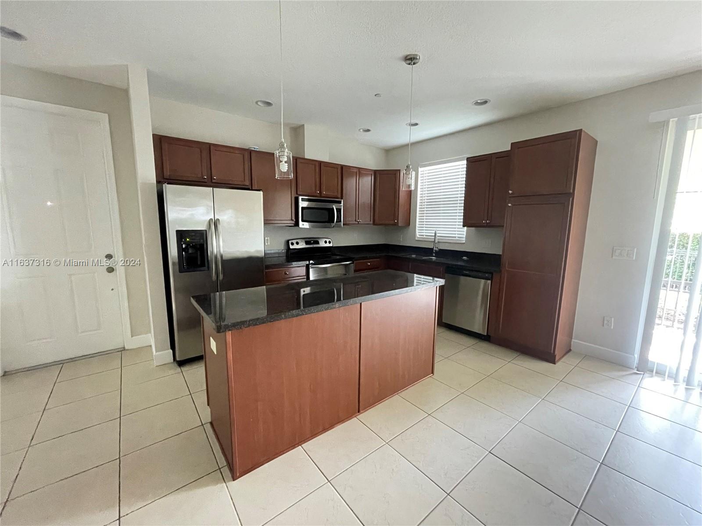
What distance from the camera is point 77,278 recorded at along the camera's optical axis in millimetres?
2861

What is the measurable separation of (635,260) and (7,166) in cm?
596

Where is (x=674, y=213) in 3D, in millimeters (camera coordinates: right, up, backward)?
(2964, 456, -2533)

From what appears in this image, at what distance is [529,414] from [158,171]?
4031mm

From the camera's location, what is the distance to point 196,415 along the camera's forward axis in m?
2.09

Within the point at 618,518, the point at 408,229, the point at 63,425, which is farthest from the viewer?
the point at 408,229

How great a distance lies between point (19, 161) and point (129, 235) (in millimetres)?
995

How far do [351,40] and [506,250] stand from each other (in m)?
2.57

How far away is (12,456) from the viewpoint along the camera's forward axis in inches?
66.7

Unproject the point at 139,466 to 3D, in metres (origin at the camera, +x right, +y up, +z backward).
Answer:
(-1.26, -1.21, -1.64)

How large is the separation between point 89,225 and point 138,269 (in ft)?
2.03

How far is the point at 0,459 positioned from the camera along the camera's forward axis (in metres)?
1.68

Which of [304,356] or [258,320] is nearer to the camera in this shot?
[258,320]

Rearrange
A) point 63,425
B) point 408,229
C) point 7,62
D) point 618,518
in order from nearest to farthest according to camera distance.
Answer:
point 618,518 < point 63,425 < point 7,62 < point 408,229

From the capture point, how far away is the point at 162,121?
3158 millimetres

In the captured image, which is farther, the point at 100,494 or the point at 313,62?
the point at 313,62

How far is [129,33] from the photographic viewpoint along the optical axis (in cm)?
201

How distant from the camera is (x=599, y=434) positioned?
6.34ft

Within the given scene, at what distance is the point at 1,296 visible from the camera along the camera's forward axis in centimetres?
254

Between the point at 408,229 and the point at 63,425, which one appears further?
the point at 408,229

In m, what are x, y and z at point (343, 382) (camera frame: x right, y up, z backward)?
(-0.05, -0.84, -1.95)

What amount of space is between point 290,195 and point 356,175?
1239 mm

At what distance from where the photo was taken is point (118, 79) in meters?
2.71
